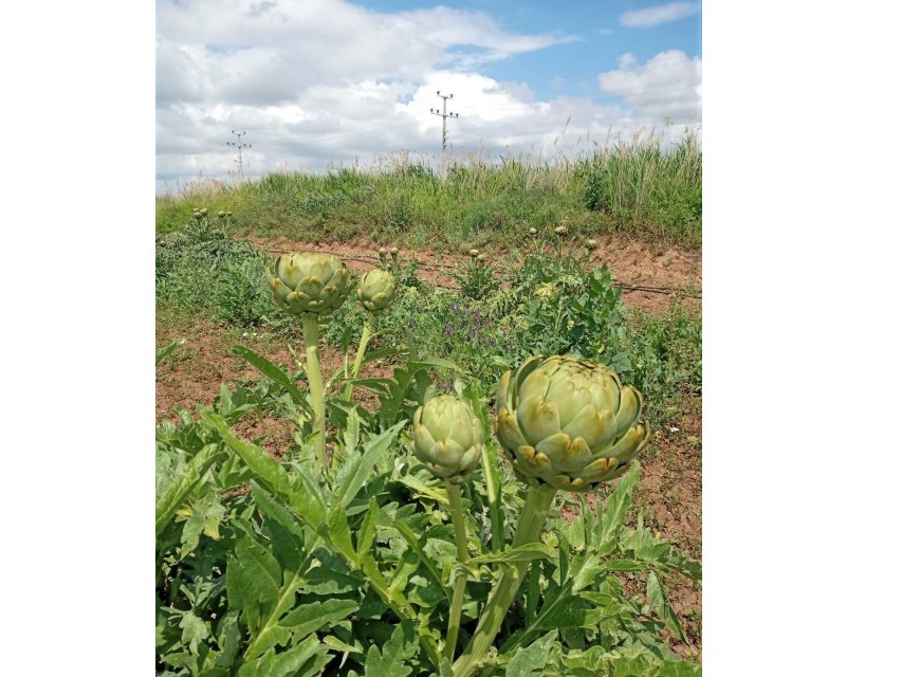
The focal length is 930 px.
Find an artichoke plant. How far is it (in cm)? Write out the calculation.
Position in the image: (313, 306)
Opposite edges: (305, 252), (324, 460)
Span in the image = √((324 - 305)² + (460 - 252)²) = 209 px
True span ≈ 24.1 cm
Distance = focal length × true span / span in the image = 930 × 24.1 / 209 = 107.2 cm
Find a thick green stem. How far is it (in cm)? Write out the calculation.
Position in the image: (459, 573)
Opposite edges: (449, 660), (458, 485)
Span in the image = √((458 - 449)² + (660 - 485)²) = 175 px
True span ≈ 15.1 cm
Distance = focal length × true span / span in the image = 930 × 15.1 / 175 = 80.2 cm
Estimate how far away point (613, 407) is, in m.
0.727
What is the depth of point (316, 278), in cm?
106.4
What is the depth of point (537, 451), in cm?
72.5
